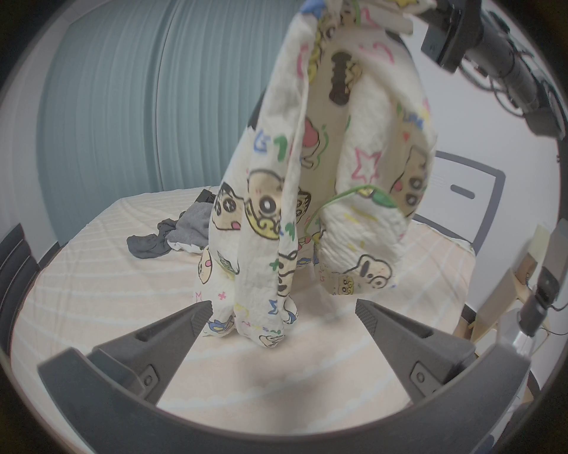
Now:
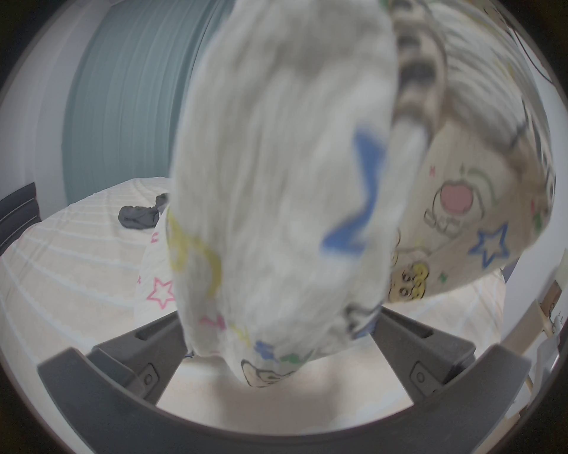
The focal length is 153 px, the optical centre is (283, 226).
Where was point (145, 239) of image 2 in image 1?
[166, 266]
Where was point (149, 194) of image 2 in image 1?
[144, 217]
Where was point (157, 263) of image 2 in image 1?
[186, 285]
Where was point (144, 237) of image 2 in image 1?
[164, 264]
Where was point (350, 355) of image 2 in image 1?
[329, 322]
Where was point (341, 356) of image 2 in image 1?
[324, 323]
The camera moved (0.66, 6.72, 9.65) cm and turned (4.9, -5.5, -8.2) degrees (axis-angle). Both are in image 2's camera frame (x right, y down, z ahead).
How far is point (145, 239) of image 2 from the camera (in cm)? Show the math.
Match in image 1: (166, 266)
Lens distortion: too large to triangulate
Depth by eye ≈ 26.8 cm
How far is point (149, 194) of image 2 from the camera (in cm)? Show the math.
Match in image 1: (144, 217)
Lens distortion: too large to triangulate
Depth by eye ≈ 55.1 cm
